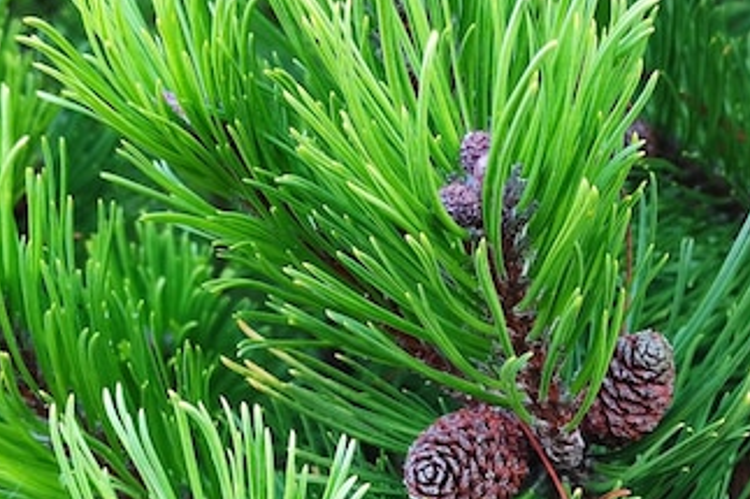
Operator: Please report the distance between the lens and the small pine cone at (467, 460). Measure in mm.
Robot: 482 mm
